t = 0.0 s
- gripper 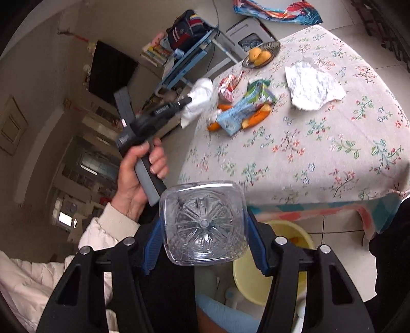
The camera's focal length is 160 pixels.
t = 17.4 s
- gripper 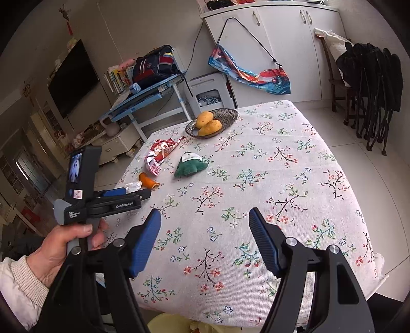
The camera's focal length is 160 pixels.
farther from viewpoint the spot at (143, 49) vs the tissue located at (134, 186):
the spot at (143, 49)
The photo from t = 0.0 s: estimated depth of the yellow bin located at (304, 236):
26 cm
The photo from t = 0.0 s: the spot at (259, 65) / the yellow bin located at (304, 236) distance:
43 cm
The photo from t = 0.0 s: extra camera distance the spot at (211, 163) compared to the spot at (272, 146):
10 cm
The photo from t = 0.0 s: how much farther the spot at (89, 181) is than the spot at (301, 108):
353 cm
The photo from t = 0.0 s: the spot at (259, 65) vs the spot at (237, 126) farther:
the spot at (259, 65)
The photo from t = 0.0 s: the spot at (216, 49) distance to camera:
119 cm
